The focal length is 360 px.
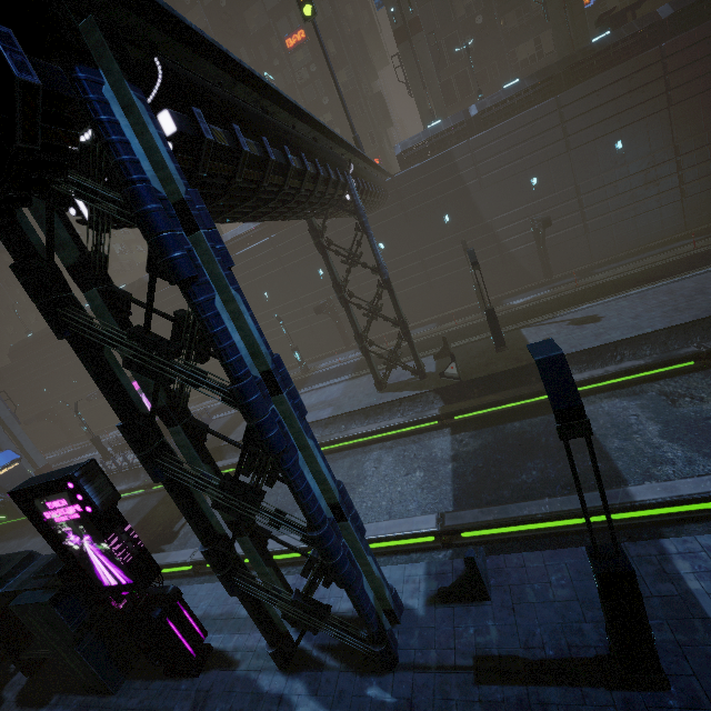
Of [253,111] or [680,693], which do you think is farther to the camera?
[253,111]

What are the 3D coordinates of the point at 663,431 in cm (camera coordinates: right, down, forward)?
(988, 244, 1140)

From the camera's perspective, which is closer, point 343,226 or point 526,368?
point 526,368

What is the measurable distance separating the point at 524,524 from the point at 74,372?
52.6 meters

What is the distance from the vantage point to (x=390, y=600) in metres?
7.82

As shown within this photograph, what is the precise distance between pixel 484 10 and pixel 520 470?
4043cm

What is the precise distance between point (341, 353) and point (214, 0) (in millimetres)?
37052

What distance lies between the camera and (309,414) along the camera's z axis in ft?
71.5

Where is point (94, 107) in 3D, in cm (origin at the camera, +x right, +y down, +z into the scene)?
(-329, -314, 450)

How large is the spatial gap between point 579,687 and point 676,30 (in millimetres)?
34600

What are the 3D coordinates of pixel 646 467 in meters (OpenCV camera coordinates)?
(8.56, 3.29, 10.48)

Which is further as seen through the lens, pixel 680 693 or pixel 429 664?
pixel 429 664

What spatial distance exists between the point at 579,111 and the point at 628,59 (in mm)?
3752

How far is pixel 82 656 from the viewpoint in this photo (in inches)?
349

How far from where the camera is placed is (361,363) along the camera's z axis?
2717 cm

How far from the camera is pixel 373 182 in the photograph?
23.5 metres

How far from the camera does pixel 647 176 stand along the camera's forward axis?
81.0ft

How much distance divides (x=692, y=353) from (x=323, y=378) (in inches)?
822

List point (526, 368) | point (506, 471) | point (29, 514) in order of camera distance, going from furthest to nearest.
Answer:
1. point (526, 368)
2. point (506, 471)
3. point (29, 514)

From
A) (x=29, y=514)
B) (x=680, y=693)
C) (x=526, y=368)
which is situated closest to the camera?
(x=680, y=693)

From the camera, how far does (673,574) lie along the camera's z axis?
22.3ft

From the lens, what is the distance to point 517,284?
1153 inches

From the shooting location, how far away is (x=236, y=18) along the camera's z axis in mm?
35125
